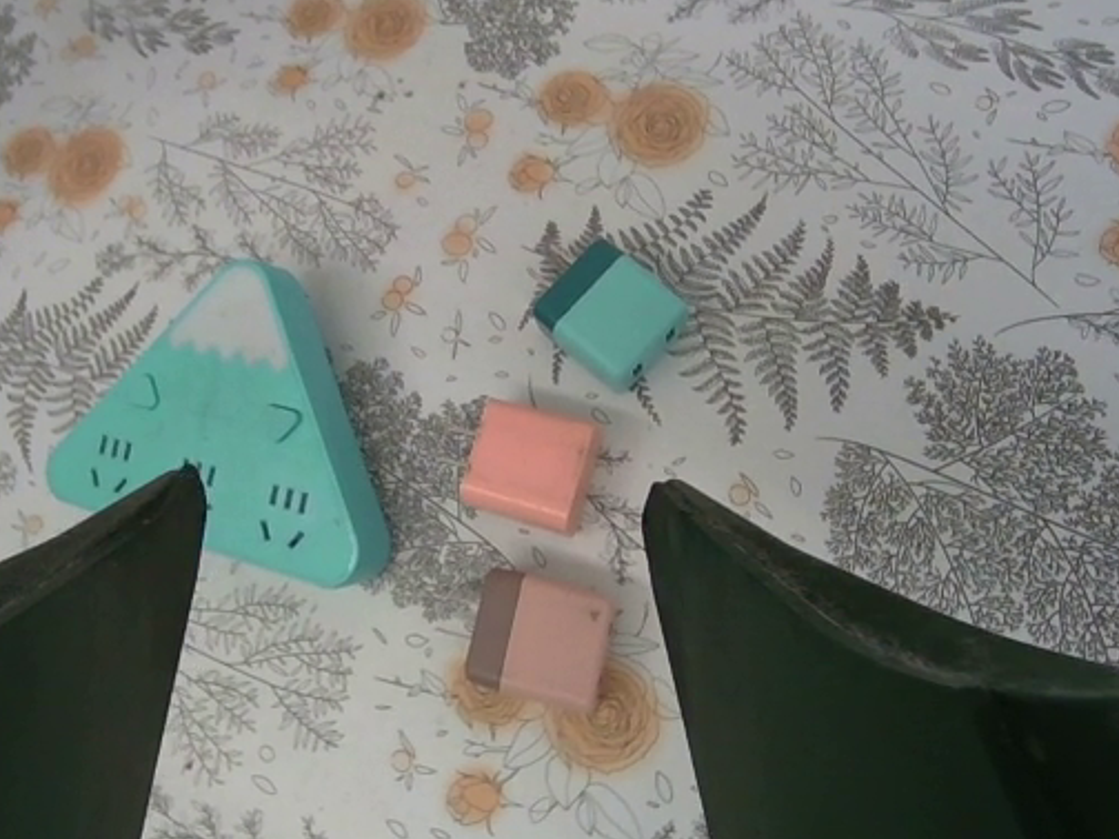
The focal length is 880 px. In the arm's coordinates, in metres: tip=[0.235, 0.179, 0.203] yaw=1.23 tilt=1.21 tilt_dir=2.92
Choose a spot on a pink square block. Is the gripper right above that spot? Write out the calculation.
Pink square block: pixel (531, 462)
Going straight down, the gripper lands at: (571, 585)
Error right in the image ≈ -0.011 m
Error up in the image ≈ 0.044 m
Image right, in the arm's axes = (cos(yaw), sin(yaw)) = (cos(1.23), sin(1.23)) = (0.334, 0.942)
Image up, in the arm's axes = (-sin(yaw), cos(yaw)) = (-0.942, 0.334)
Move = error right * image right + error up * image up = -0.011 * (0.334, 0.942) + 0.044 * (-0.942, 0.334) = (-0.045, 0.004) m
Goal = tip + move = (0.235, 0.179) + (-0.045, 0.004) = (0.190, 0.183) m
Distance to move = sqrt((-0.045)^2 + 0.004^2) = 0.045 m
Lined up (within 0.02 m)? 0.045 >= 0.02, so no
